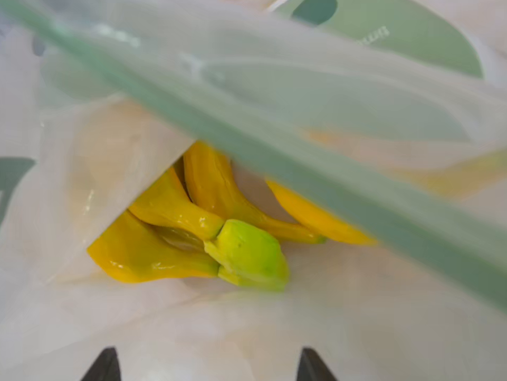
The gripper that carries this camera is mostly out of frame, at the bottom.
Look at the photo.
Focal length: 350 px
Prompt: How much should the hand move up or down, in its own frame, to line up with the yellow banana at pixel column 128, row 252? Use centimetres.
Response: down by 2.8

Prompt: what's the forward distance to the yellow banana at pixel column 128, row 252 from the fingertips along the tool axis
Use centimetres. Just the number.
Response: 8.3

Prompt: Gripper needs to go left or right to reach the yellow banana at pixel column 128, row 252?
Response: left

